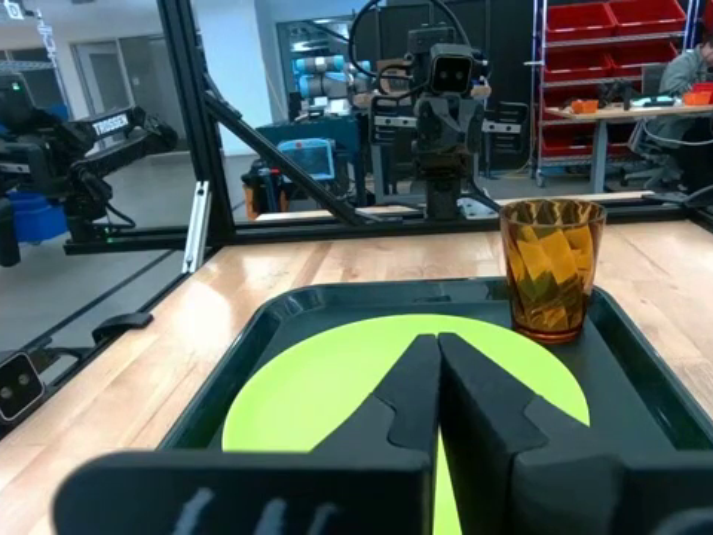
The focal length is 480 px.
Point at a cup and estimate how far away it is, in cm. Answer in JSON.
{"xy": [551, 229], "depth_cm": 37.6}
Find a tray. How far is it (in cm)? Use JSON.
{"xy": [646, 416], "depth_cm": 32.0}
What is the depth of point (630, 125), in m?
3.035
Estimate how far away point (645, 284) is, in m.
0.506
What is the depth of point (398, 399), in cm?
7.1
